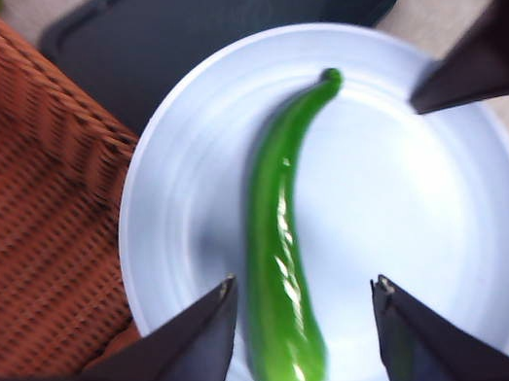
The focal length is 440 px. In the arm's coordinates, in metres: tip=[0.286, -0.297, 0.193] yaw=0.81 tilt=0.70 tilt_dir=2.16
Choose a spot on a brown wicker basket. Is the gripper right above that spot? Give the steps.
Brown wicker basket: pixel (58, 152)
Spot straight below the gripper: (279, 311)
Gap right in the picture ≈ -0.135 m
Gap up in the picture ≈ 0.107 m
Picture right, in the arm's axes = (cos(yaw), sin(yaw)) = (cos(0.81), sin(0.81)) = (0.689, 0.724)
Picture up, in the arm's axes = (-sin(yaw), cos(yaw)) = (-0.724, 0.689)
Move = gap right × picture right + gap up × picture up = -0.135 × (0.689, 0.724) + 0.107 × (-0.724, 0.689) = (-0.170, -0.024) m
New position = tip + move = (0.286, -0.297) + (-0.170, -0.024) = (0.116, -0.321) m
Distance to move = √((-0.170)² + (-0.024)²) = 0.172 m
Lined up (within 0.02 m)? 0.172 ≥ 0.02, so no
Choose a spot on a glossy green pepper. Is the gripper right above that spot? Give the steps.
Glossy green pepper: pixel (287, 347)
Spot straight below the gripper: (279, 311)
Gap right in the picture ≈ 0.005 m
Gap up in the picture ≈ -0.016 m
Picture right, in the arm's axes = (cos(yaw), sin(yaw)) = (cos(0.81), sin(0.81)) = (0.689, 0.724)
Picture up, in the arm's axes = (-sin(yaw), cos(yaw)) = (-0.724, 0.689)
Move = gap right × picture right + gap up × picture up = 0.005 × (0.689, 0.724) + (-0.016) × (-0.724, 0.689) = (0.015, -0.007) m
New position = tip + move = (0.286, -0.297) + (0.015, -0.007) = (0.301, -0.304) m
Distance to move = √(0.015² + (-0.007)²) = 0.017 m
Lined up (within 0.02 m)? 0.017 < 0.02, so yes
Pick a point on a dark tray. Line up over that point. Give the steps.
Dark tray: pixel (129, 43)
Spot straight below the gripper: (279, 311)
Gap right in the picture ≈ -0.105 m
Gap up in the picture ≈ 0.206 m
Picture right, in the arm's axes = (cos(yaw), sin(yaw)) = (cos(0.81), sin(0.81)) = (0.689, 0.724)
Picture up, in the arm's axes = (-sin(yaw), cos(yaw)) = (-0.724, 0.689)
Move = gap right × picture right + gap up × picture up = -0.105 × (0.689, 0.724) + 0.206 × (-0.724, 0.689) = (-0.221, 0.066) m
New position = tip + move = (0.286, -0.297) + (-0.221, 0.066) = (0.065, -0.231) m
Distance to move = √((-0.221)² + 0.066²) = 0.231 m
Lined up before moving (within 0.02 m)? 0.231 ≥ 0.02, so no
